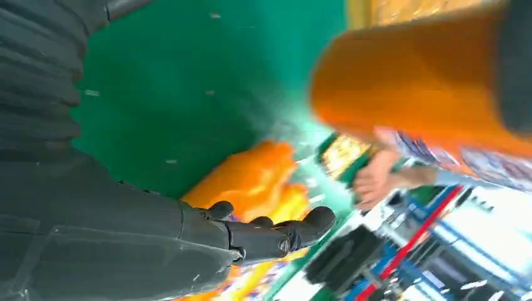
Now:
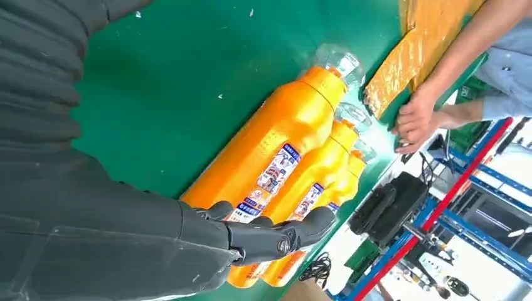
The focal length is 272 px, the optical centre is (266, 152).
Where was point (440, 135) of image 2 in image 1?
[398, 192]
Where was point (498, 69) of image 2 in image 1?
hidden
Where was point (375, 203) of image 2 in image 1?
[331, 254]
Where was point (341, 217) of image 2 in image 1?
[297, 266]
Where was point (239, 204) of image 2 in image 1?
hidden
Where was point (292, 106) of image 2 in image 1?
[242, 177]
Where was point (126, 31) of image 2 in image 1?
[82, 109]
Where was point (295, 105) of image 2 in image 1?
[245, 176]
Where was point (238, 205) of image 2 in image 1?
hidden
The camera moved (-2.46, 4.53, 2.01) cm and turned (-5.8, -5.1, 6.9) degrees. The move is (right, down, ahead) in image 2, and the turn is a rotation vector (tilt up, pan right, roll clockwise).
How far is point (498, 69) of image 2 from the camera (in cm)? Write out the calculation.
In image 1: hidden, so can't triangulate
Depth: about 76.1 cm
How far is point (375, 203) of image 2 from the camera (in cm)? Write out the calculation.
In image 1: (331, 254)
Lens distortion: small
With the camera's turn undone = (331, 254) rotated by (5.8, 5.1, -6.9) degrees = (365, 216)
Shift in y = 216 - 203 = 13 px
Pixels from centre = 216 - 152 = 64 px
Depth = (focal length * move down - pixels from centre * move ahead) / shift = (272 * 4.53 - 64 * 2.01) / 13 = (1232.16 - 128.64) / 13 = 1103.52 / 13 = 84.9 cm
